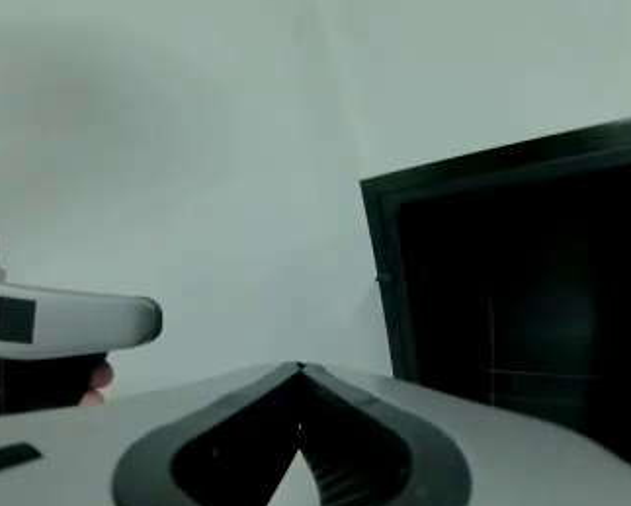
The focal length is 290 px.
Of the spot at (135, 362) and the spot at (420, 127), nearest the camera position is the spot at (135, 362).
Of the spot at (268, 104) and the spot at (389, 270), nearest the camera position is the spot at (389, 270).
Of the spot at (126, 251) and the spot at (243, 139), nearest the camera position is the spot at (126, 251).
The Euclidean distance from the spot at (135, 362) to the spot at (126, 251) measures 0.19 m.
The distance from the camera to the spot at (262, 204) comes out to 0.64 m.
